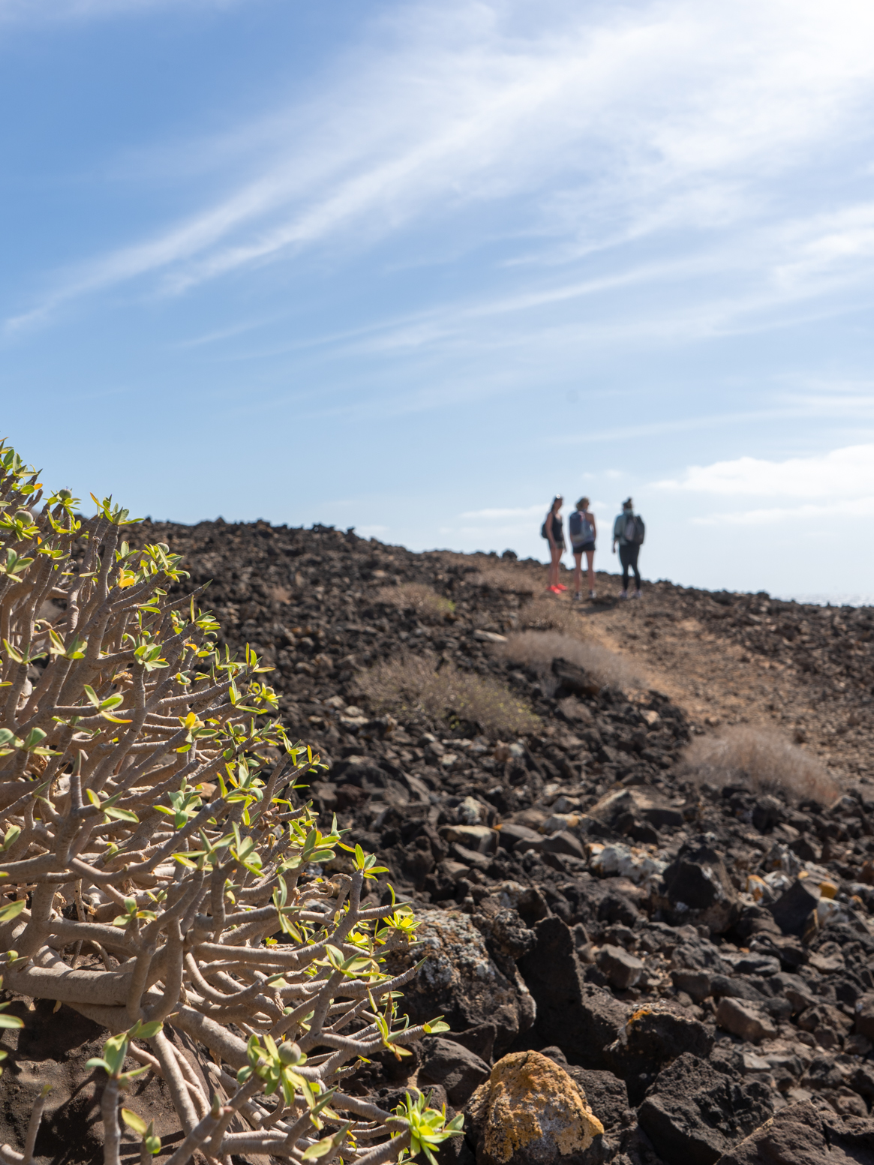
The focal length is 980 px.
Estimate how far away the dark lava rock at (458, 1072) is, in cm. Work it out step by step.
Edges: (426, 1043), (484, 1081)
Actual size ≈ 26.4 cm
Size in pixels = √((484 - 426)² + (1081 - 1043)²) = 69 px
Distance from the camera = focal length · actual size / size in pixels = 980 · 26.4 / 69 = 375.0 cm
